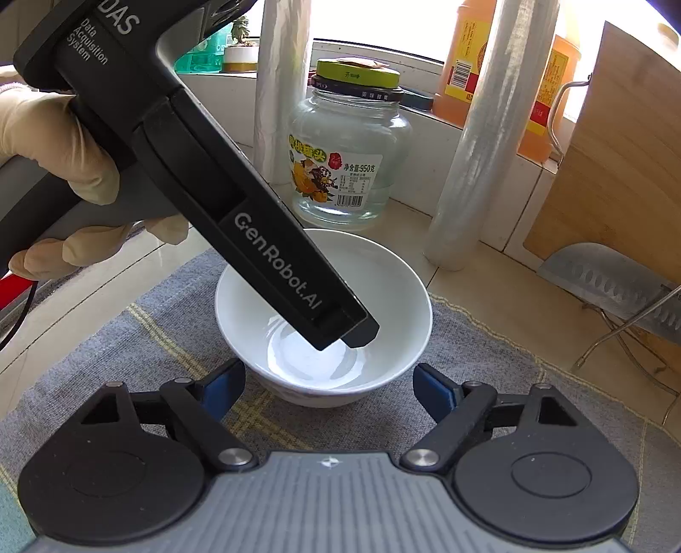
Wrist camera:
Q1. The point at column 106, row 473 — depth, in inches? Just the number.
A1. 1.6

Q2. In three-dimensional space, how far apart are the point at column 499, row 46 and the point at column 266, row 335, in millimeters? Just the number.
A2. 247

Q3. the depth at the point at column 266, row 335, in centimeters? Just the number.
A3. 17.1

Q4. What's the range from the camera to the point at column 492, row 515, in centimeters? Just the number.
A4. 3.5

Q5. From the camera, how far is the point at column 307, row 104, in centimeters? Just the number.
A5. 23.7

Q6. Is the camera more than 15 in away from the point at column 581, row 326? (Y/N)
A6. N.

